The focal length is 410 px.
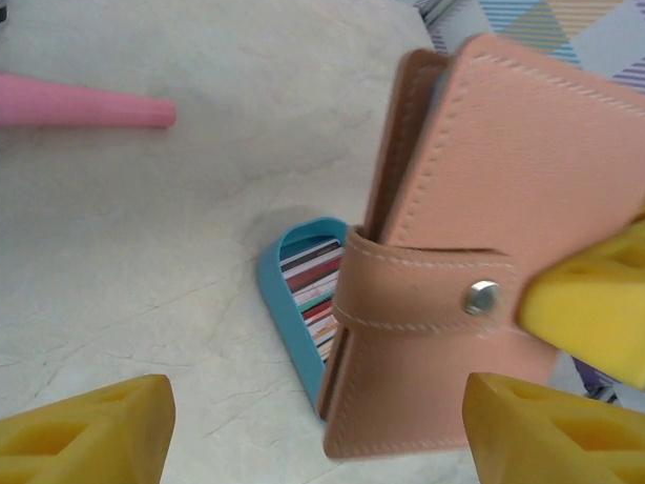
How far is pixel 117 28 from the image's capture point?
1.215 feet

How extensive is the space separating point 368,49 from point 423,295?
59.4cm

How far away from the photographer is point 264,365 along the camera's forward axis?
33.7cm

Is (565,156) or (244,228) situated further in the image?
(244,228)

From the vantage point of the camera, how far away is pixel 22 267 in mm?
263

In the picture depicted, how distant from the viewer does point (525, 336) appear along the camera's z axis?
0.389 feet

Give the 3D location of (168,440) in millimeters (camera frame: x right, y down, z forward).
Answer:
(-34, 44, 91)

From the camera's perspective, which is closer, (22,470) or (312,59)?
(22,470)

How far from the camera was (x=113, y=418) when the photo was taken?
0.227ft

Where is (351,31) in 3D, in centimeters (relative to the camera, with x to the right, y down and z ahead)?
(4.3, -31.1, 60.5)

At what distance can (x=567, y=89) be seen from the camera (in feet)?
0.270

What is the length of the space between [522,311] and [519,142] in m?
0.051

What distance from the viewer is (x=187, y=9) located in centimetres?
43.0

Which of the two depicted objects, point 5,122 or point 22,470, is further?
point 5,122

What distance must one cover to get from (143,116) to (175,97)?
0.060m

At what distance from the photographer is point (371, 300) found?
0.094 meters

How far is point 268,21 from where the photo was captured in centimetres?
50.1

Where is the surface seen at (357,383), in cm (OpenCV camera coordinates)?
(0.9, 3.5, 10.3)

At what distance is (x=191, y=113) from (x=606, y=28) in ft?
2.058

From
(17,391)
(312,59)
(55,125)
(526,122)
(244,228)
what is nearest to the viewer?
(526,122)

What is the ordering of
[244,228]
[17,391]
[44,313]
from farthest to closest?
1. [244,228]
2. [44,313]
3. [17,391]

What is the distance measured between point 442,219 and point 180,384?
26.3 centimetres

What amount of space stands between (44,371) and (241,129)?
26.8cm
